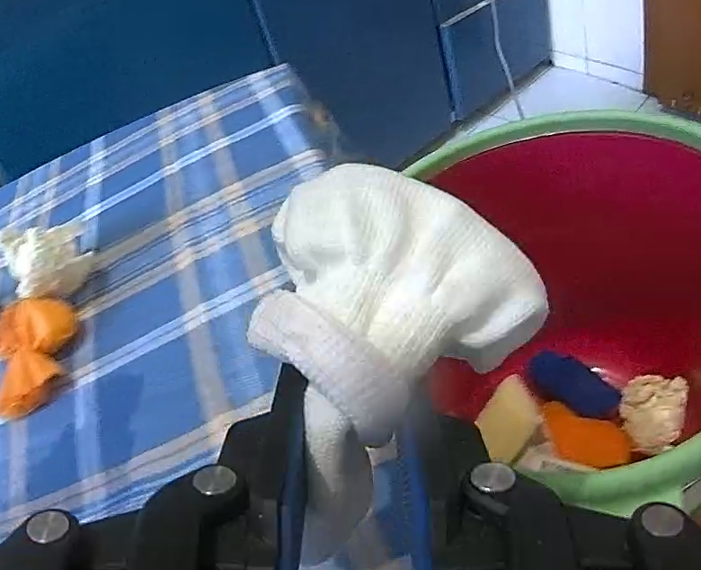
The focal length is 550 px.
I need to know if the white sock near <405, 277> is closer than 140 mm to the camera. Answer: yep
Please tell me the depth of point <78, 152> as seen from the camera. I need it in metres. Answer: approximately 0.445 m
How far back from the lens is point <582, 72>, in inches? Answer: approximately 50.6 in
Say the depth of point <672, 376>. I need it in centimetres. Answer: approximately 39.5 cm
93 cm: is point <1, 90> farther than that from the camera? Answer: nope
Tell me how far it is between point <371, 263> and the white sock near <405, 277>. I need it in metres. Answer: approximately 0.007 m
